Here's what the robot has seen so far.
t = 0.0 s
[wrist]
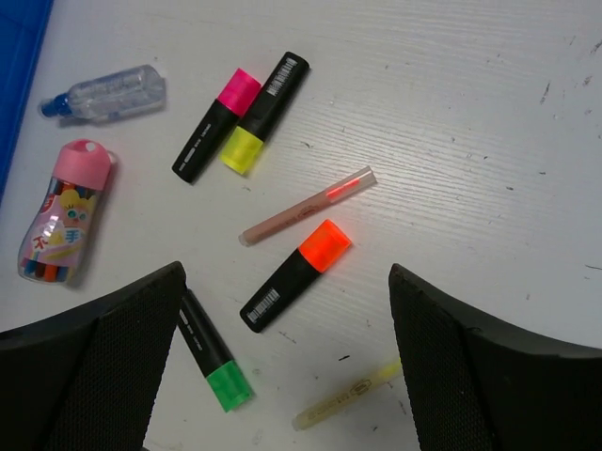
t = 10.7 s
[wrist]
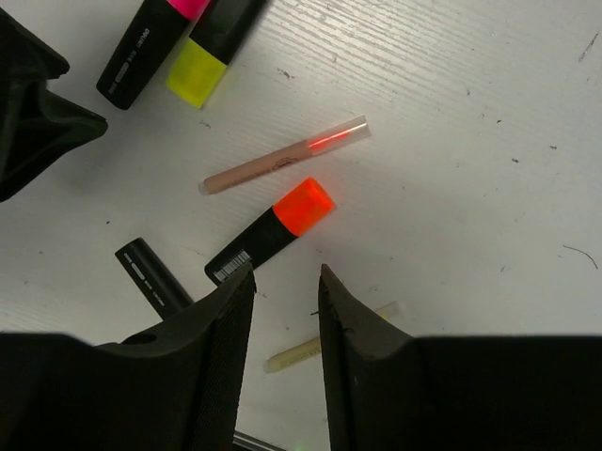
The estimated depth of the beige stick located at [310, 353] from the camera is 28.7 centimetres.
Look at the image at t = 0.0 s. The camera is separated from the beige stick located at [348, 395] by 27.2 centimetres.
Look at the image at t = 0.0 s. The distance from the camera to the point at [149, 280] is 12.2 centimetres.
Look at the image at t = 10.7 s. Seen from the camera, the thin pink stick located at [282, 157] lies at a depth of 23.7 centimetres.
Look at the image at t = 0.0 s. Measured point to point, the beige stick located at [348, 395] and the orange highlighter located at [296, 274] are 9.7 centimetres apart.
